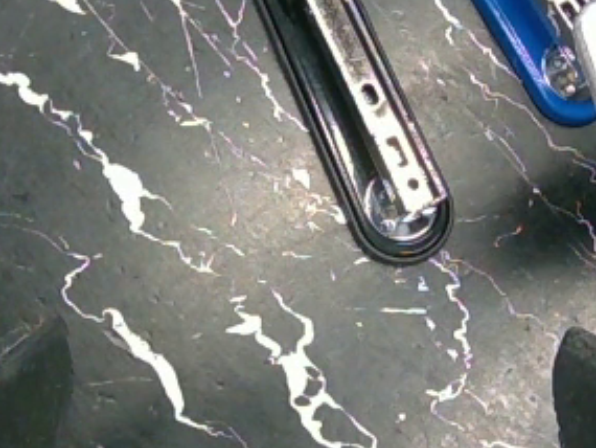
- How far does pixel <17, 302> lie from the point of view of this shot? Reply in plain English.
- Roughly 31.5 centimeters.
- what's the real distance pixel <362, 266> to pixel <17, 302>
Reply in plain English.
- Around 13.4 centimeters.
- Depth estimate for pixel <517, 308>, please. Reply in plain English.
- Roughly 32.6 centimeters from the viewpoint.
- What's the as-the-crow-flies distance from pixel <517, 308> to pixel <143, 160>? Reply in plain English.
- Roughly 16.0 centimeters in a straight line.
- Find the real distance, not the image one, between pixel <279, 210> and pixel <427, 315>. Reply in plain English.
- I get 7.2 centimeters.
- please estimate depth for pixel <523, 30>
Reply in plain English.
- Its depth is about 33.3 centimeters.
